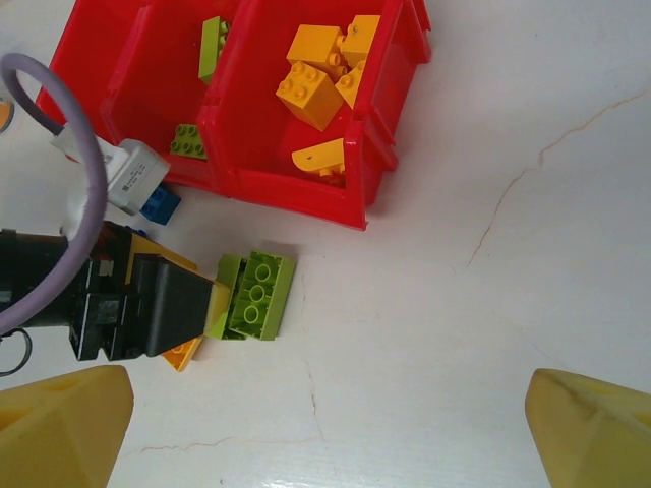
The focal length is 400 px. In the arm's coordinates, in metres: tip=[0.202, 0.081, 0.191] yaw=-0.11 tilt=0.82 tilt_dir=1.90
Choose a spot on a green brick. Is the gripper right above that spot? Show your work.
Green brick: pixel (216, 29)
Where the gripper would land: (446, 363)
Gap right in the picture ≈ -0.181 m
Gap up in the picture ≈ 0.294 m
Picture right, in the arm's axes = (cos(yaw), sin(yaw)) = (cos(-0.11), sin(-0.11)) = (0.994, -0.110)
Picture up, in the arm's axes = (-sin(yaw), cos(yaw)) = (0.110, 0.994)
Move = gap right × picture right + gap up × picture up = -0.181 × (0.994, -0.110) + 0.294 × (0.110, 0.994) = (-0.148, 0.312) m
Target = tip + move = (0.202, 0.081) + (-0.148, 0.312) = (0.054, 0.393) m
Distance to move = √((-0.148)² + 0.312²) = 0.345 m
Lined up (within 0.02 m)? 0.345 ≥ 0.02, so no
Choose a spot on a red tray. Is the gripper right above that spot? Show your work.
Red tray: pixel (127, 53)
Where the gripper would land: (446, 363)
Gap right in the picture ≈ -0.238 m
Gap up in the picture ≈ 0.254 m
Picture right, in the arm's axes = (cos(yaw), sin(yaw)) = (cos(-0.11), sin(-0.11)) = (0.994, -0.110)
Picture up, in the arm's axes = (-sin(yaw), cos(yaw)) = (0.110, 0.994)
Move = gap right × picture right + gap up × picture up = -0.238 × (0.994, -0.110) + 0.254 × (0.110, 0.994) = (-0.209, 0.279) m
Target = tip + move = (0.202, 0.081) + (-0.209, 0.279) = (-0.007, 0.360) m
Distance to move = √((-0.209)² + 0.279²) = 0.349 m
Lined up (within 0.02 m)? 0.349 ≥ 0.02, so no
